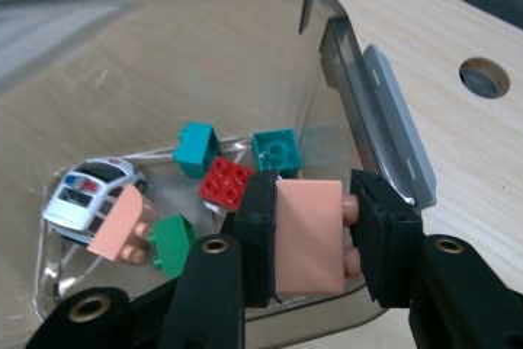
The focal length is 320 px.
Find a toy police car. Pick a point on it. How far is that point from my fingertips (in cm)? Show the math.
Where the fingertips would meet: at (312, 192), depth ≈ 11.2 cm
Toy police car: at (92, 185), depth ≈ 20.1 cm
Forward = object depth − fingertip depth = 20.1 − 11.2 = 8.9 cm
Right of the fingertips ≈ -13.3 cm
Down from the fingertips ≈ 0.1 cm
Straight-line distance = √(forward² + right² + down²) = √(8.9² + (-13.3)² + 0.1²) = 16.0 cm
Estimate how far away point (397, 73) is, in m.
0.304
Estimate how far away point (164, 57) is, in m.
0.293
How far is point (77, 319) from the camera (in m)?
0.053
